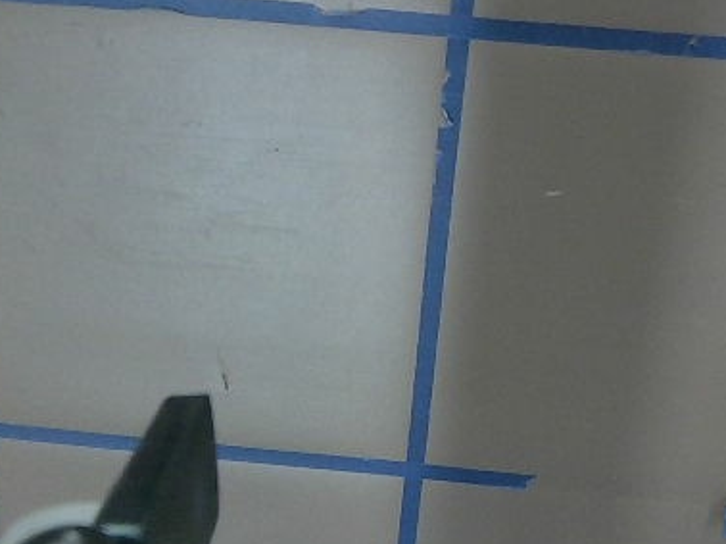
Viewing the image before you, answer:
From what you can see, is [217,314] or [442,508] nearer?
[217,314]

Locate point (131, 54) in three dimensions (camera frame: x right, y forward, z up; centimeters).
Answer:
(-10.4, 40.3, 9.7)

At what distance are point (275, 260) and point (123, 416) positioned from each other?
127 mm

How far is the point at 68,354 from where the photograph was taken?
476mm

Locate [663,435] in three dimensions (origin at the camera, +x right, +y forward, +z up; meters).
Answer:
(0.153, 0.459, -0.083)

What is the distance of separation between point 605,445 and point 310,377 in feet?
0.512

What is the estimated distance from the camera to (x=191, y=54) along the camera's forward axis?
0.400 metres

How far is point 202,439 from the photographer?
14.1cm

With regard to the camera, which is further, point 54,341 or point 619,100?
point 54,341

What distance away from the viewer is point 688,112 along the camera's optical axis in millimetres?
385

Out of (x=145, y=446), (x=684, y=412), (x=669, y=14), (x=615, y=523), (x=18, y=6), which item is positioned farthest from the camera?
(x=615, y=523)

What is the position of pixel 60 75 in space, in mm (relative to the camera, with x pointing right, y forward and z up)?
(-137, 411, 89)

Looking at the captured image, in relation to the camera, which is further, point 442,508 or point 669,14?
point 442,508

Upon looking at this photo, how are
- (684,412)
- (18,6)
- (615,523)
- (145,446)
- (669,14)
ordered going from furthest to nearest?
1. (615,523)
2. (684,412)
3. (18,6)
4. (669,14)
5. (145,446)

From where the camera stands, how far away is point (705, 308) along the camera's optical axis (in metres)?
0.425

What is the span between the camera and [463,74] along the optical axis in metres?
0.390

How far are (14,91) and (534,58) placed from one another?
0.779 ft

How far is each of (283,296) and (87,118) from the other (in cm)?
12.5

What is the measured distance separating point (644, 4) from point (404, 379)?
8.48 inches

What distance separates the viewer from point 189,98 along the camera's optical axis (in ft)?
1.341

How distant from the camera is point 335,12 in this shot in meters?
0.385

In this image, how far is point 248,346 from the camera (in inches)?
18.21

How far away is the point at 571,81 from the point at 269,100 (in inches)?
5.32
